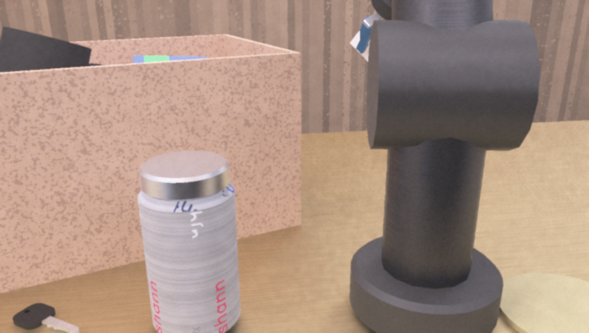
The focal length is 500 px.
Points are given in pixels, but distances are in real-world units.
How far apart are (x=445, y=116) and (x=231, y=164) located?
21.8cm

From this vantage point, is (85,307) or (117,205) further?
(117,205)

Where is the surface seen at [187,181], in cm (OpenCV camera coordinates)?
(-6.3, 0.9, 29.8)

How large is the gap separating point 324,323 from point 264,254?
0.11m

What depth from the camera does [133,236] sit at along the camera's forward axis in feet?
1.42

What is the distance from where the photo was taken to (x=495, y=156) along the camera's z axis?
702 millimetres

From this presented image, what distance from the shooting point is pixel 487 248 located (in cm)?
46.1

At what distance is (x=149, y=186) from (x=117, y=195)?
0.13 m

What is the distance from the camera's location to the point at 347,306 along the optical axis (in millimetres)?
379

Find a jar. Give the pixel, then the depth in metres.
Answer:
[189, 241], 0.308 metres

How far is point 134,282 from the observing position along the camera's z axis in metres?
0.41

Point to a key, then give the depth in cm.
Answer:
(40,318), 36.2 cm

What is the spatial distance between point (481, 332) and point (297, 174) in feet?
0.72

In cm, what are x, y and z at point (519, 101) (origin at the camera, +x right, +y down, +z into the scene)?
(12.6, -3.6, 28.3)

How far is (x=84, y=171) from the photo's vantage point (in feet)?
1.30

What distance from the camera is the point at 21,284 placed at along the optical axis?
1.321 ft

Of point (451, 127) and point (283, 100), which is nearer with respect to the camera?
point (451, 127)

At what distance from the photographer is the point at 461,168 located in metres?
0.31

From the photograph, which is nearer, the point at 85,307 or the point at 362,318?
the point at 362,318
